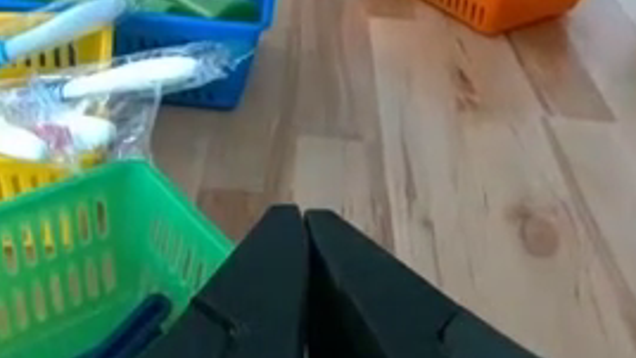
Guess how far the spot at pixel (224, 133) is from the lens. 0.388 metres
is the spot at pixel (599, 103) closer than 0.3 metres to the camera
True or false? false
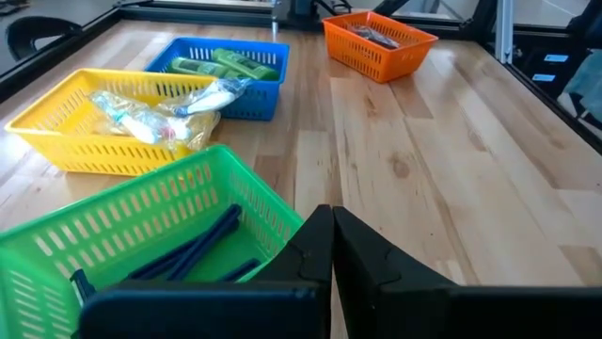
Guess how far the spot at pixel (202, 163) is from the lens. 0.235 metres
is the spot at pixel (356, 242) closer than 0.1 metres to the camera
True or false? true
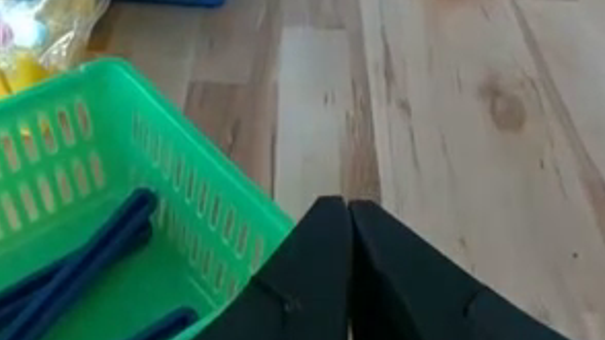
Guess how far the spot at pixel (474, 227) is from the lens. 0.271 metres
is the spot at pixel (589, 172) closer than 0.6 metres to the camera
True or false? true
